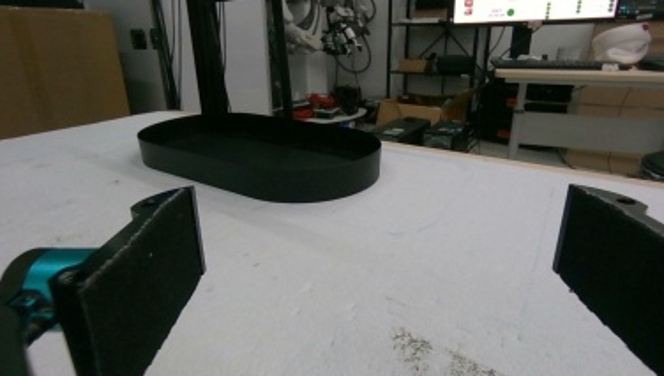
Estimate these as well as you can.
How far into the scene is the point at (631, 246), counting from the camera in centimetres? -> About 6.9 centimetres.
Is the camera closer to the point at (173, 202) than to the point at (419, 343)? -> Yes.
hey which is further back, the point at (513, 322) or the point at (543, 173) -> The point at (543, 173).
Please determine whether the point at (242, 325) is closer to the camera than the point at (186, 218). -> No.
